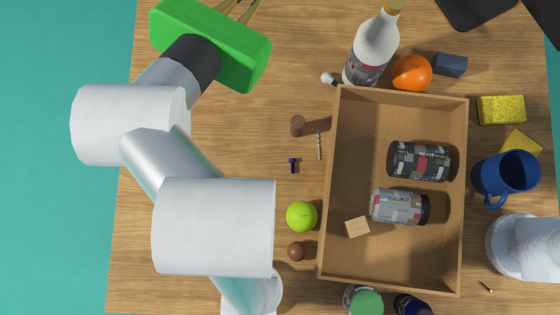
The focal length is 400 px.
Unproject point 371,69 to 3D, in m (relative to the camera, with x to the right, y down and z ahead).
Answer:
(0.170, -0.164, 0.747)

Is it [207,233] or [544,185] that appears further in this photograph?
[544,185]

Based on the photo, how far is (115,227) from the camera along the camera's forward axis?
836 millimetres

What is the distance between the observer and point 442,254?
0.814 m

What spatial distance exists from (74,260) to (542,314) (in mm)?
1659

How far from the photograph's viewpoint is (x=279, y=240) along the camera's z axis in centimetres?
82.7

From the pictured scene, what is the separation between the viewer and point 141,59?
902 millimetres

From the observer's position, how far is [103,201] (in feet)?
5.710

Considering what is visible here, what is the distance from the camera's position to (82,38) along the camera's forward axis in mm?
1878

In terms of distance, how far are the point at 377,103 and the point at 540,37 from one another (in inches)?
15.77

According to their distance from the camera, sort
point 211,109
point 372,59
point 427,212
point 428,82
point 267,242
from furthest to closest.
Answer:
1. point 211,109
2. point 428,82
3. point 427,212
4. point 372,59
5. point 267,242

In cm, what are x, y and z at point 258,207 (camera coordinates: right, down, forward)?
(-1.6, 3.6, 29.1)

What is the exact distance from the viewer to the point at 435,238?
82.0cm

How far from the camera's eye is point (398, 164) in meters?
0.778

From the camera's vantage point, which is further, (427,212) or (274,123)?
(274,123)

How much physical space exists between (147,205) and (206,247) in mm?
601

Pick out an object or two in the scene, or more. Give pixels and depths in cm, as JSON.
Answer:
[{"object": "bulb", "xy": [329, 79], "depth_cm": 86.5}, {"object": "mug", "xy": [512, 172], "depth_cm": 82.2}, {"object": "sponge", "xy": [500, 110], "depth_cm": 84.1}, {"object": "jar", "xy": [399, 207], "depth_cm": 76.6}]

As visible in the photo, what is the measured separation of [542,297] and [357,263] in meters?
0.370
